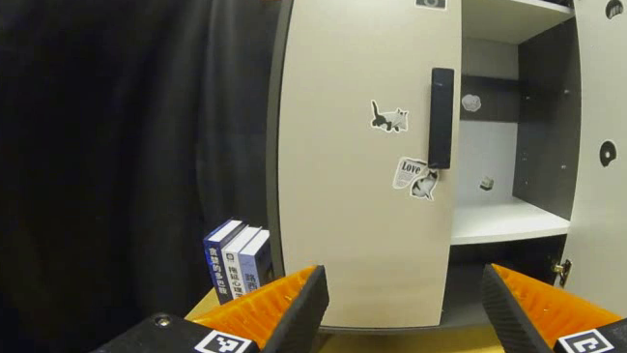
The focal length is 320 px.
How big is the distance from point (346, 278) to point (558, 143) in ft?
1.543

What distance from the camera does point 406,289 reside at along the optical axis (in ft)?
1.482

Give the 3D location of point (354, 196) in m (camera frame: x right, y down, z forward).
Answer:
(0.055, 0.032, 0.422)

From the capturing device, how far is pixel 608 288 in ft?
0.898

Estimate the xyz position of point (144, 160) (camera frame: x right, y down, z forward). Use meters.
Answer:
(-0.432, -0.028, 0.697)

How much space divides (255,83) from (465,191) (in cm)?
67.5

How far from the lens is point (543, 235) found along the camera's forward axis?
40.4 centimetres

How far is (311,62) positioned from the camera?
38.8cm

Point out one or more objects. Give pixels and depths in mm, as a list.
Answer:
- shoe cabinet [405,102]: 383 mm
- dark vertical handle [441,116]: 347 mm

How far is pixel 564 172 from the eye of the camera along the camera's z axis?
423 mm

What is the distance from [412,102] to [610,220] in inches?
14.22

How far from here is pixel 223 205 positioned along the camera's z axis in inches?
37.59

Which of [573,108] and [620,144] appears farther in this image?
[573,108]

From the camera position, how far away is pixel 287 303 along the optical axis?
0.122 metres

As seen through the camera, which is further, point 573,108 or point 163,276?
point 163,276

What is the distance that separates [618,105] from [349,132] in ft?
1.278

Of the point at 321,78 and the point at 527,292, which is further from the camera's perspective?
the point at 321,78

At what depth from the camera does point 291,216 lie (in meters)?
0.440
